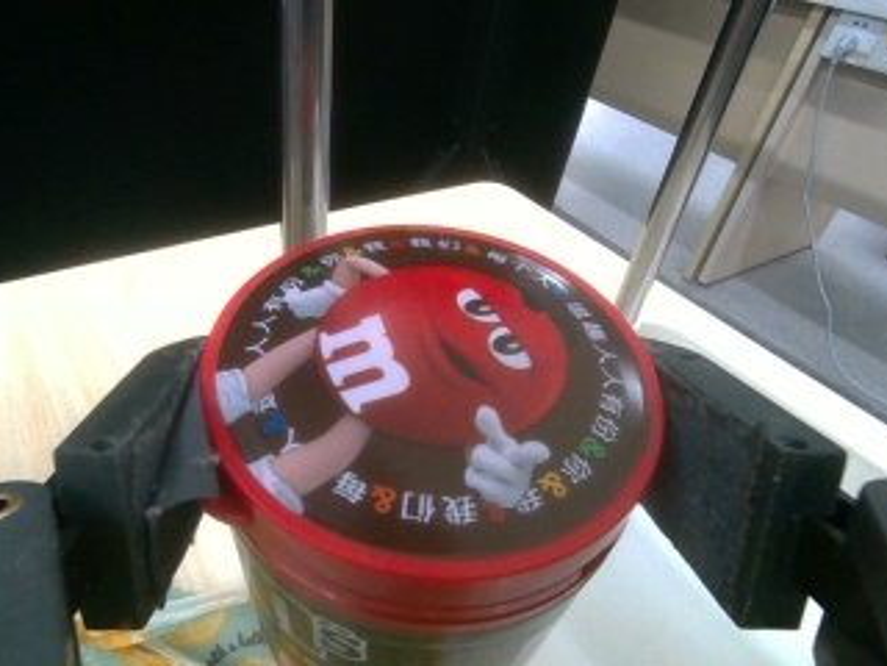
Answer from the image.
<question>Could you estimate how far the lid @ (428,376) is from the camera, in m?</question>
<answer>Estimated at 0.079 m.</answer>
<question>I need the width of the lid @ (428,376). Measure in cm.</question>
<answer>That'd be about 5.9 cm.</answer>
